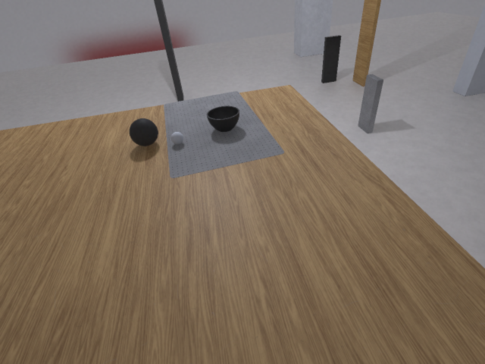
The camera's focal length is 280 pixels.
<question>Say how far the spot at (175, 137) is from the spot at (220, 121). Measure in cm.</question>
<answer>11.3</answer>
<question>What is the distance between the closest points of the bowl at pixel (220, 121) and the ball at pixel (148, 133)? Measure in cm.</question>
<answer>12.4</answer>
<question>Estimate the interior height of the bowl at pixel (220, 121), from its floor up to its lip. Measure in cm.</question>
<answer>3.5</answer>
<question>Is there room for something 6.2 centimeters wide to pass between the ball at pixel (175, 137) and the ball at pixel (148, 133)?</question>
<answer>No.</answer>
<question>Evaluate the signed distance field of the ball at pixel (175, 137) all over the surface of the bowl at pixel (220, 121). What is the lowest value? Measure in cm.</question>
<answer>7.4</answer>
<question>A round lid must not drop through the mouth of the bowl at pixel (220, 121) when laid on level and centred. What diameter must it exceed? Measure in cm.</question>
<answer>7.7</answer>
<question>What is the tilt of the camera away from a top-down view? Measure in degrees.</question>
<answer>53</answer>
